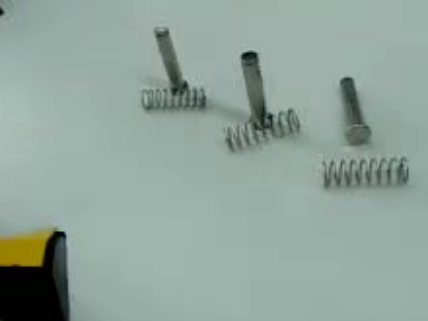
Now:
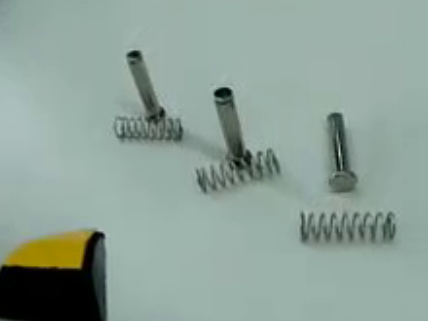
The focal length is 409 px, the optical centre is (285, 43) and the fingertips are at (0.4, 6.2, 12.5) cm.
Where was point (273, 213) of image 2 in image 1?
[295, 164]
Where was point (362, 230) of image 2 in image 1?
[379, 174]
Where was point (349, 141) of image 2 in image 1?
[361, 100]
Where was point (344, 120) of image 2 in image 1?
[355, 83]
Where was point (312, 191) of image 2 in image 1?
[330, 145]
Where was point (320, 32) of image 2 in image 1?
[328, 12]
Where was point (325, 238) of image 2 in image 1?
[346, 183]
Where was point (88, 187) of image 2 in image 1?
[114, 154]
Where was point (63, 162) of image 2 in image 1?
[90, 132]
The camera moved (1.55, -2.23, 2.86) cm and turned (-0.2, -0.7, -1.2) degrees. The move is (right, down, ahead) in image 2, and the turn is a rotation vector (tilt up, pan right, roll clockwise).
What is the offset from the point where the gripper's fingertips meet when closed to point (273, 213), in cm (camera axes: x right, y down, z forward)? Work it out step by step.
Match in image 1: (295, 164)
Lens distortion: too large to triangulate
Estimated depth ≈ 22.3 cm
Right of the camera ≈ -0.7 cm
Down from the camera ≈ 9.9 cm
Offset = (right, down, depth) - fingertips = (-0.7, 9.9, 22.3) - (0.4, 6.2, 12.5) = (-1.1, 3.7, 9.8) cm
Would closing now pinch that exact spot? no
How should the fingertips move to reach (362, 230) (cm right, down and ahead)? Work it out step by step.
Match in image 1: (379, 174)
Lens distortion: too large to triangulate
Estimated depth ≈ 20.1 cm
Right of the camera ≈ 4.2 cm
Down from the camera ≈ 10.1 cm
Offset = (right, down, depth) - fingertips = (4.2, 10.1, 20.1) - (0.4, 6.2, 12.5) = (3.8, 3.9, 7.6) cm
Would closing now pinch that exact spot? no
